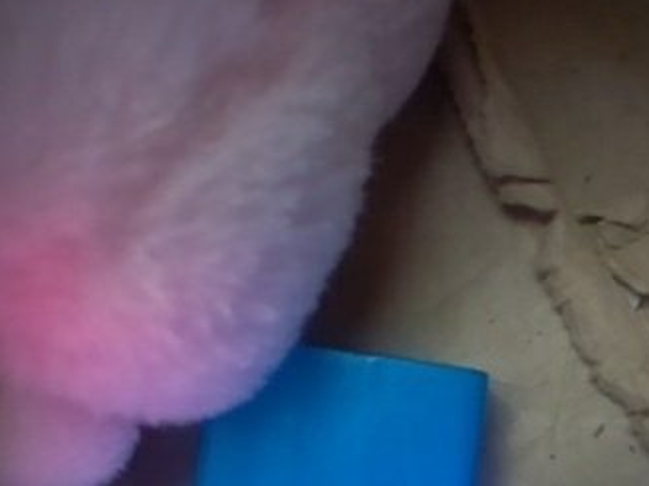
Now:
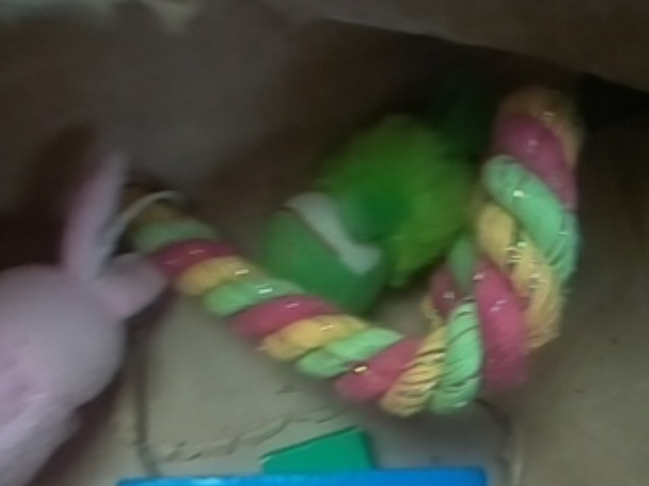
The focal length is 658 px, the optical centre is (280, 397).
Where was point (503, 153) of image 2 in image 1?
out of view
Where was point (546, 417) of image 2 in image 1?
out of view
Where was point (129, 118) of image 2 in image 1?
out of view
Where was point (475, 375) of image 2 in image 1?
out of view
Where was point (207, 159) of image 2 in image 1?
out of view
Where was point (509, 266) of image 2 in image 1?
out of view
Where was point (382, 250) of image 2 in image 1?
out of view
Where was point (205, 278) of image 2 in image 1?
out of view
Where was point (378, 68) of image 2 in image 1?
out of view
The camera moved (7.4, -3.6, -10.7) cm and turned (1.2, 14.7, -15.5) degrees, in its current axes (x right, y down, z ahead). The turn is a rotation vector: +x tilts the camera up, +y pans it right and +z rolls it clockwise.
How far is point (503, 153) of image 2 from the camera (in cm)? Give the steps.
Match in image 1: out of view, so can't triangulate
Depth ~ 12.4 cm
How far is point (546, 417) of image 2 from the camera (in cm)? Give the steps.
Match in image 1: out of view, so can't triangulate
Depth ~ 21.1 cm
